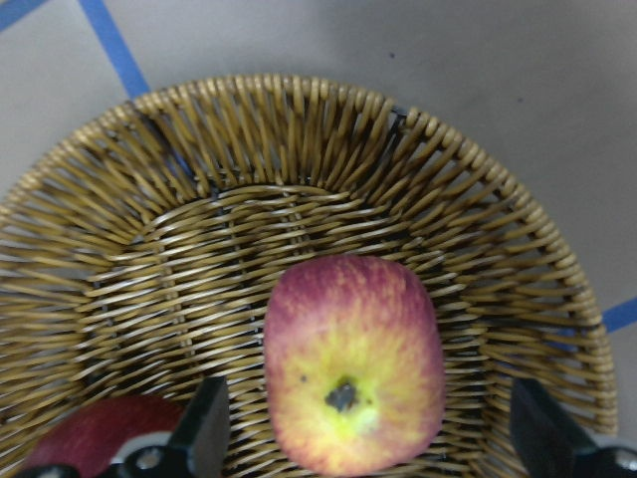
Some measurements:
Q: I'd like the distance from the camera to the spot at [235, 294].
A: 0.212 meters.
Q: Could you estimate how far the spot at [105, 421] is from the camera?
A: 0.188 meters.
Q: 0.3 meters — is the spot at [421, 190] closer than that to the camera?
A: Yes.
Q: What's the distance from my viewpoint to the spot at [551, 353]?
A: 0.189 meters.
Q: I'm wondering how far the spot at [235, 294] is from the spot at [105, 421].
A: 0.073 meters.
